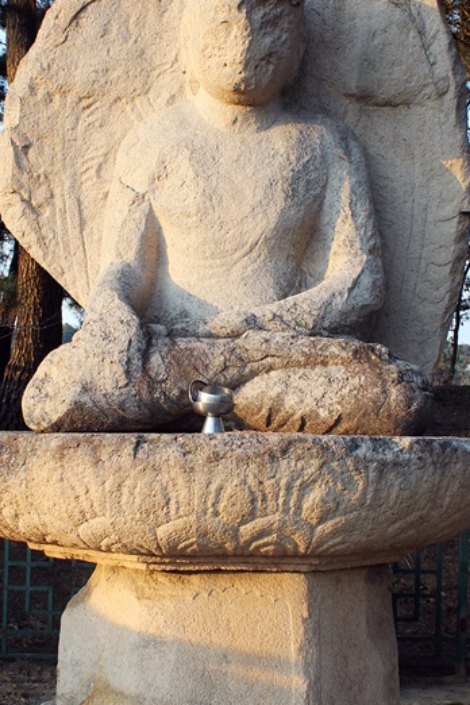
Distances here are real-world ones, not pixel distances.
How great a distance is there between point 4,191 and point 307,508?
4.99 feet

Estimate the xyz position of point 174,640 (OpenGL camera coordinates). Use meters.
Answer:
(-0.14, -0.66, -2.34)

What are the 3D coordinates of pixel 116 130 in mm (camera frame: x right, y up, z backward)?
(-358, 673, -3133)

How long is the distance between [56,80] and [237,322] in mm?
1062

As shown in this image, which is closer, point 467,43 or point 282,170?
point 282,170

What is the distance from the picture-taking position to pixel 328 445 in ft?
7.01

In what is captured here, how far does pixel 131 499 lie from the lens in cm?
213

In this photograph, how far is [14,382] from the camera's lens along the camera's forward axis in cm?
722

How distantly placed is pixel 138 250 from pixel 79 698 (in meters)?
1.18

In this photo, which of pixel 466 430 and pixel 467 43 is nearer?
pixel 467 43

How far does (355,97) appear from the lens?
315 centimetres

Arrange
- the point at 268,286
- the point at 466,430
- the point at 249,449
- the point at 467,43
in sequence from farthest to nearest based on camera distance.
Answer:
the point at 466,430
the point at 467,43
the point at 268,286
the point at 249,449

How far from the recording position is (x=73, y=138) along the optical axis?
3.14m

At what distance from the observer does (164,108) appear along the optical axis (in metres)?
3.10

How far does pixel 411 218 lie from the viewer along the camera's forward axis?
10.2 ft

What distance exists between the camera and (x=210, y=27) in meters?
2.78

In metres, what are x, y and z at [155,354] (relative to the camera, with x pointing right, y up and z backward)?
(-0.19, -0.01, -2.45)

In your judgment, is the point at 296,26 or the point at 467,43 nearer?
the point at 296,26

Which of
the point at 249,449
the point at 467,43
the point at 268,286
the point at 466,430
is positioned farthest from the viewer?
the point at 466,430

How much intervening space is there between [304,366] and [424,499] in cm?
43

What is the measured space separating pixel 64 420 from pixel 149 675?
62 cm

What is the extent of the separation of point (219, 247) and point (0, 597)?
14.7 feet

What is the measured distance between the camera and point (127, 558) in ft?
7.64
